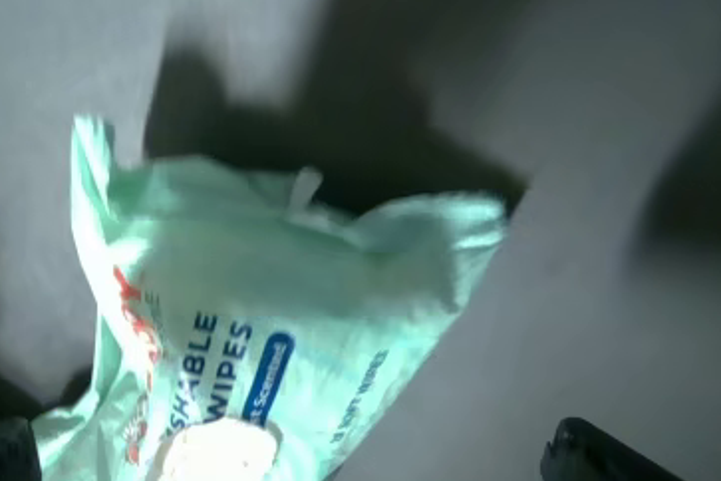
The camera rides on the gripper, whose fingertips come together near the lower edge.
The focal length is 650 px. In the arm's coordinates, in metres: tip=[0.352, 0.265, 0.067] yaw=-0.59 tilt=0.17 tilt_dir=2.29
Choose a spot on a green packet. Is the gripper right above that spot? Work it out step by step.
Green packet: at (247, 328)
Spot straight below the gripper: (289, 410)
Error right in the picture ≈ -0.006 m
Error up in the picture ≈ 0.016 m
Picture right, in the arm's axes = (cos(yaw), sin(yaw)) = (cos(-0.59), sin(-0.59)) = (0.831, -0.556)
Picture up, in the arm's axes = (-sin(yaw), cos(yaw)) = (0.556, 0.831)
Move = error right × picture right + error up × picture up = -0.006 × (0.831, -0.556) + 0.016 × (0.556, 0.831) = (0.004, 0.017) m
Goal = tip + move = (0.352, 0.265) + (0.004, 0.017) = (0.356, 0.282) m
Distance to move = √(0.004² + 0.017²) = 0.017 m
Lined up (within 0.02 m)? 0.017 < 0.02, so yes
